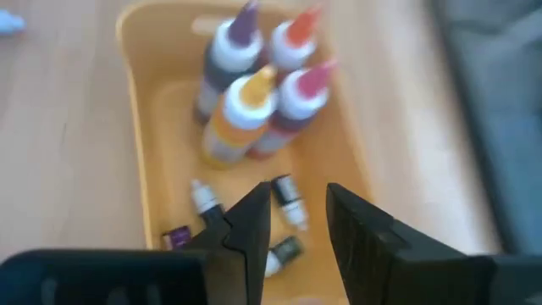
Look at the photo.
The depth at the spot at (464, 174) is 14 in.
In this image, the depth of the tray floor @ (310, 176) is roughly 9 in.
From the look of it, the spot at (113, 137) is 8 in from the camera.
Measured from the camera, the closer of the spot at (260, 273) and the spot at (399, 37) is the spot at (260, 273).
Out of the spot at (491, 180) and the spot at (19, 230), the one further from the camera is the spot at (491, 180).
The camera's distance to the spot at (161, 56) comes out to 8 in.
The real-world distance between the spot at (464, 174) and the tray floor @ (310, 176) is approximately 9 in.
